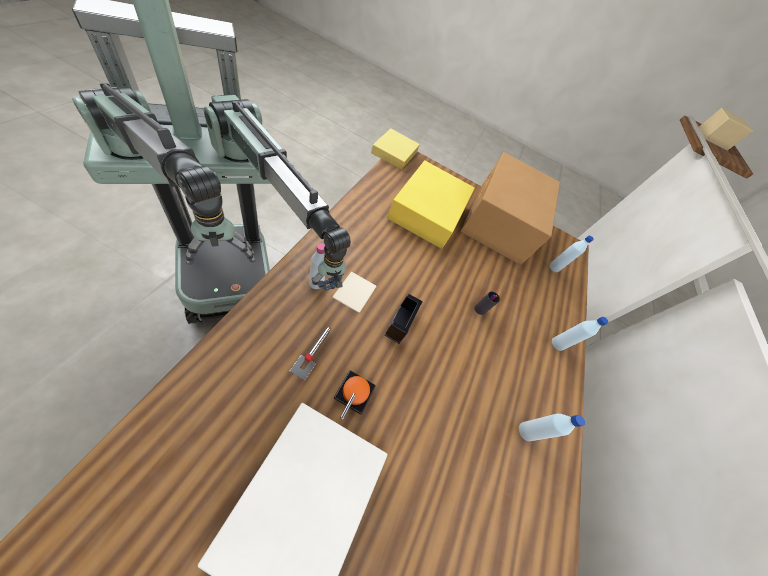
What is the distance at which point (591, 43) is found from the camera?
325.8 cm

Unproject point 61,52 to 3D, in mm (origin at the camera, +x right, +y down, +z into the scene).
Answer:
(-2940, -2147, 2704)

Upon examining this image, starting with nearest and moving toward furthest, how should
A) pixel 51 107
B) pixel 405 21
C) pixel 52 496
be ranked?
pixel 52 496, pixel 51 107, pixel 405 21

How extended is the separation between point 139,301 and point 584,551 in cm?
280.3

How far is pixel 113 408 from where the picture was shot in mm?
1441

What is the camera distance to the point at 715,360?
145.5 centimetres

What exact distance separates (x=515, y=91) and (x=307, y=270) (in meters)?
4.114

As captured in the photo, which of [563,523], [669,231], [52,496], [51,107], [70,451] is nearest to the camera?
[52,496]

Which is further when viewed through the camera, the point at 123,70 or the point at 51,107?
the point at 51,107

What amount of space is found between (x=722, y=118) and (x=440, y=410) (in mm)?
2850

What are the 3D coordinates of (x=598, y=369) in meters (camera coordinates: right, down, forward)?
(1.531, 0.582, 2.117)

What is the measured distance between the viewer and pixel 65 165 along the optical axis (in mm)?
2089

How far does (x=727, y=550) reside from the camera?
108.8 cm

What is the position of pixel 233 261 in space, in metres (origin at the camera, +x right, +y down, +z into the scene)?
(-0.884, -0.156, 1.742)

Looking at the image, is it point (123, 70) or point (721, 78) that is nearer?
point (123, 70)

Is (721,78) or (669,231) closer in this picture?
(669,231)

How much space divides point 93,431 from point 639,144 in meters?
5.630

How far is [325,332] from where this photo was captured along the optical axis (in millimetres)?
1097

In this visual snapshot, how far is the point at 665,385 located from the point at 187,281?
265.9 centimetres

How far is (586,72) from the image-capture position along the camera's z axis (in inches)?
135.23

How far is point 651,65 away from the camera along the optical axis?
10.440 feet

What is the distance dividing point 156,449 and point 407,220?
1277 mm

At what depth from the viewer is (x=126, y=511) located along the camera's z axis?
0.737 meters
